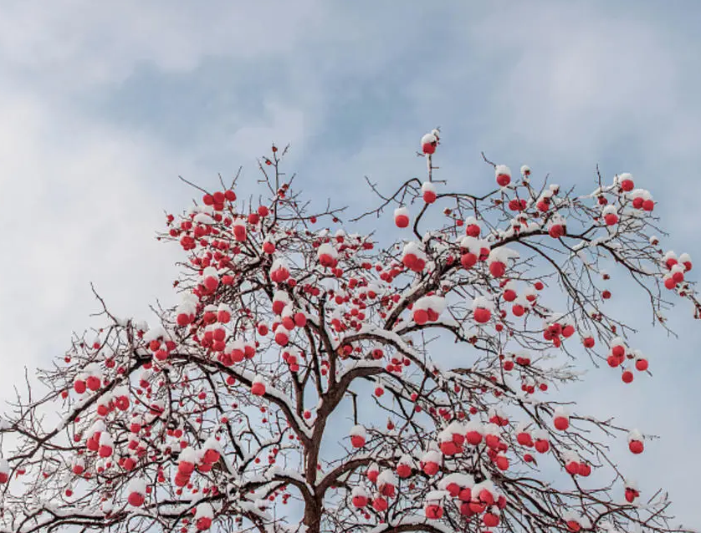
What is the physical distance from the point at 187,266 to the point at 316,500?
3266 mm

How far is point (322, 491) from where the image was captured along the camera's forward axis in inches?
258

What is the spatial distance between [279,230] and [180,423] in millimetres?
2589

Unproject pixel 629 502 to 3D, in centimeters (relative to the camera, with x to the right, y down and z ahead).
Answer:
(235, 200, 467)

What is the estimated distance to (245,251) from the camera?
6.38 m

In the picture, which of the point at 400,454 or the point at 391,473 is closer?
the point at 391,473

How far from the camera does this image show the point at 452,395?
15.4ft

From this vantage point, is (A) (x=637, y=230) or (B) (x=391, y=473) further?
(A) (x=637, y=230)

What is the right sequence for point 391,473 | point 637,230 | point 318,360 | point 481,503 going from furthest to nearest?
1. point 318,360
2. point 637,230
3. point 391,473
4. point 481,503

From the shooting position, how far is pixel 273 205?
622 centimetres

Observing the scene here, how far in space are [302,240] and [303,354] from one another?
5.21 feet

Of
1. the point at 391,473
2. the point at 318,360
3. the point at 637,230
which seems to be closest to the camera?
the point at 391,473

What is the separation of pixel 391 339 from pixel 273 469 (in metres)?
2.22

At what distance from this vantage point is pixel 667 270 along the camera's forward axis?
5200mm

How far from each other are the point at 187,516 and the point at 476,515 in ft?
11.2

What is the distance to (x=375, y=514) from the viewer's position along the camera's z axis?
6.93 metres

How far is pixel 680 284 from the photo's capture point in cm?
507

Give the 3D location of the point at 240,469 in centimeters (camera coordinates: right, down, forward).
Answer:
(-146, 268, 706)

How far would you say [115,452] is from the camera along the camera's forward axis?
230 inches

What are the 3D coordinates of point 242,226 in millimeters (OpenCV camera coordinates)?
(-992, -360, 4994)

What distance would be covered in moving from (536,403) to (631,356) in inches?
35.5

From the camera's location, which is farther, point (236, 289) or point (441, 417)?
point (236, 289)

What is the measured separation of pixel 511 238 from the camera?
239 inches
